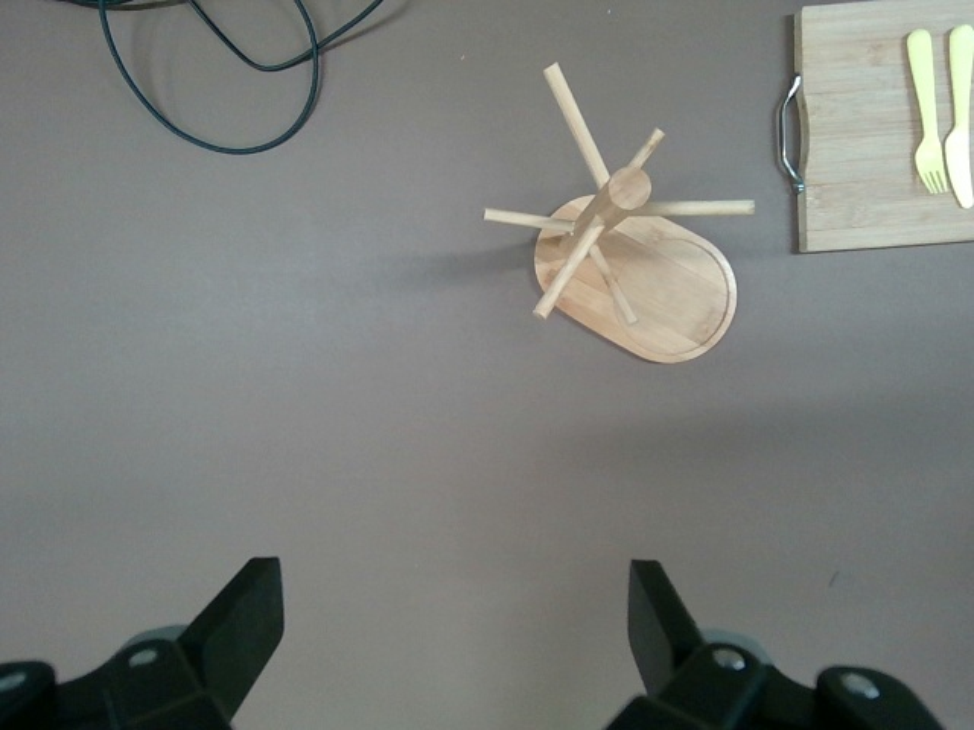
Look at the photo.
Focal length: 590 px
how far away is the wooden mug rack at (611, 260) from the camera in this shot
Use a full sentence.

From the lens, the wooden mug rack at (611, 260) is about 61.0 cm away.

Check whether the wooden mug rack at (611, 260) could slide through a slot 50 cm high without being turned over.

Yep.

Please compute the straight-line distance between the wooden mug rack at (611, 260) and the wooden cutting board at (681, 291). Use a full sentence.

The direct distance between the wooden mug rack at (611, 260) and the wooden cutting board at (681, 291) works out to 8.0 cm.

